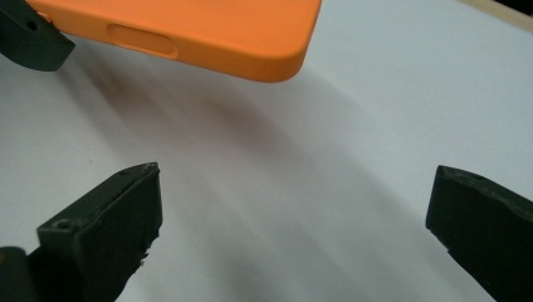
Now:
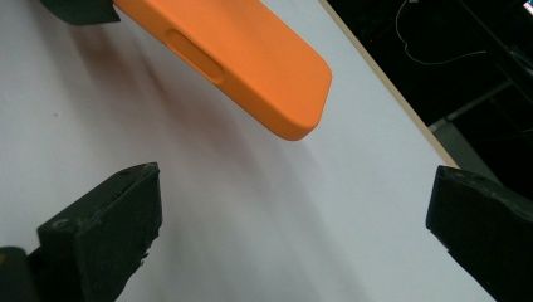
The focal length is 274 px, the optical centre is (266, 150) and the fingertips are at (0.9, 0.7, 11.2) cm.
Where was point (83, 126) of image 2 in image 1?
[117, 161]
